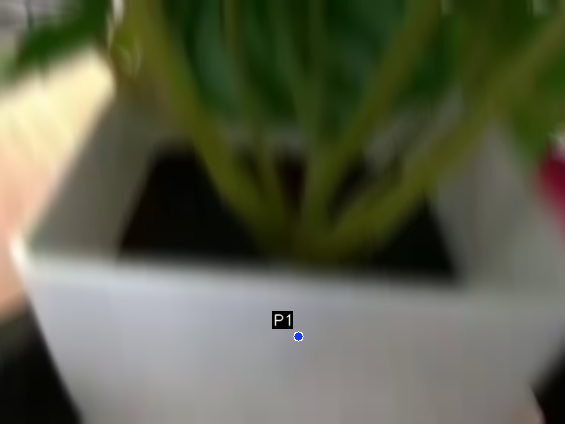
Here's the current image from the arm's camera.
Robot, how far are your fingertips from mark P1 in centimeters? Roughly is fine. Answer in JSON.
{"value_cm": 5}
